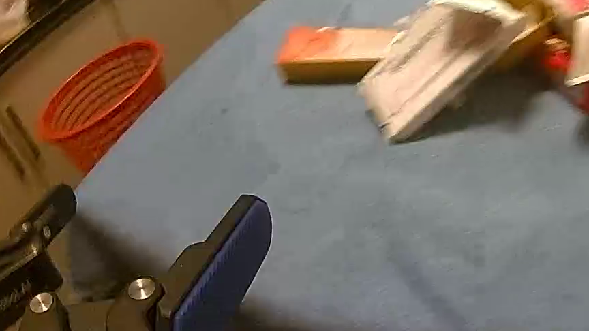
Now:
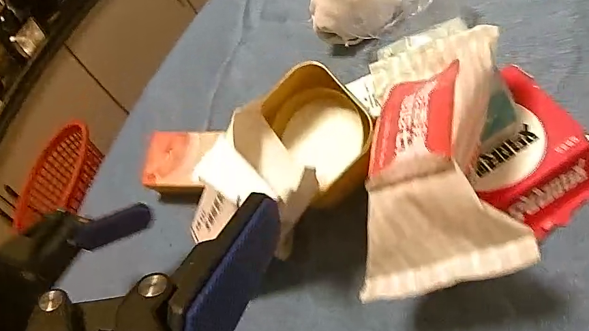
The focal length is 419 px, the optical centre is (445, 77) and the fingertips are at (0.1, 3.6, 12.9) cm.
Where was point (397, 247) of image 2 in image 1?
out of view
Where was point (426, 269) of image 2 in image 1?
out of view
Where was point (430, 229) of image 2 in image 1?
out of view
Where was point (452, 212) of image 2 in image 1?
out of view
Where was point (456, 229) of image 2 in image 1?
out of view
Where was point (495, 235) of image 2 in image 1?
out of view
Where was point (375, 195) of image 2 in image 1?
[582, 19]
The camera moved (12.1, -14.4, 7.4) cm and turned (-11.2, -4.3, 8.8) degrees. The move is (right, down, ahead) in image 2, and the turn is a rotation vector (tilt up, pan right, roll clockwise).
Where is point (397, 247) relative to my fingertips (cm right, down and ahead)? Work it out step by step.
Match in image 1: out of view, so can't triangulate
Estimated depth ~ 15.4 cm
Right of the camera ~ -1.9 cm
Down from the camera ~ 6.7 cm
From the fingertips = (right, down, depth) - fingertips = (-1.9, 6.7, 15.4) - (0.1, 3.6, 12.9) = (-2.0, 3.1, 2.5) cm
Between the fingers? no
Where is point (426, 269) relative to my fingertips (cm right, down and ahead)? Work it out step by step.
Match in image 1: out of view, so can't triangulate
Estimated depth ~ 15.0 cm
Right of the camera ~ -0.7 cm
Down from the camera ~ 7.4 cm
From the fingertips = (right, down, depth) - fingertips = (-0.7, 7.4, 15.0) - (0.1, 3.6, 12.9) = (-0.8, 3.8, 2.1) cm
Between the fingers? no
